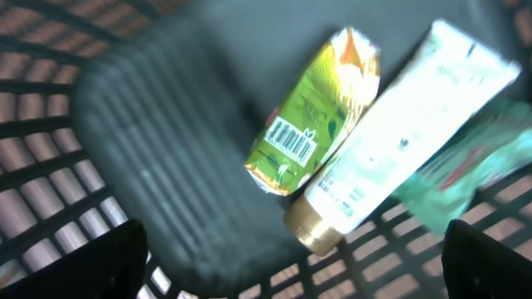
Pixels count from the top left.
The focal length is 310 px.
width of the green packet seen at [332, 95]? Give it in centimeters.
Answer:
roughly 5.4 cm
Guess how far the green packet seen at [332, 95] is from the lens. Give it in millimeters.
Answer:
roughly 237 mm
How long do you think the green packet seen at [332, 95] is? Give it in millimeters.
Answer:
roughly 142 mm
